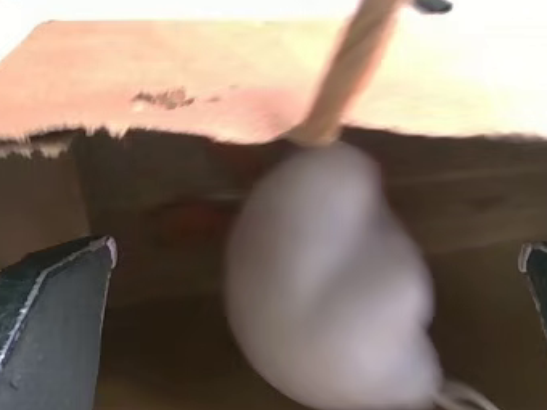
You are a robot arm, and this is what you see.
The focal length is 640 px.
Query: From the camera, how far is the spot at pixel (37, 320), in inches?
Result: around 2.7in
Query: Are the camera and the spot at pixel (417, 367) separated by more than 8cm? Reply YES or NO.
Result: YES
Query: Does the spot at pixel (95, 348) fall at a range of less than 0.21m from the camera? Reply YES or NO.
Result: YES
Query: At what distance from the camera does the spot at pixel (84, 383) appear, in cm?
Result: around 8.4cm
